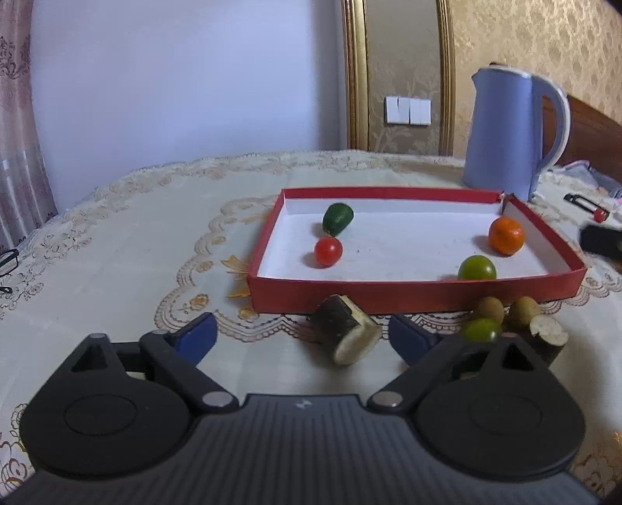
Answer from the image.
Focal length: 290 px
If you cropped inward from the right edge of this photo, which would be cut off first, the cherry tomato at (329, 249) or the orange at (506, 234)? the orange
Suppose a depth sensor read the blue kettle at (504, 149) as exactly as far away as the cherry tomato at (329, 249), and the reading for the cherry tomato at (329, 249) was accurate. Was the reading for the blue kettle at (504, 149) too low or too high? too low
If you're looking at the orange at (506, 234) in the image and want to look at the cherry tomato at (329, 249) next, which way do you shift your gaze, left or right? left
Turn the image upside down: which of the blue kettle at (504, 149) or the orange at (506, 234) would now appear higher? the orange
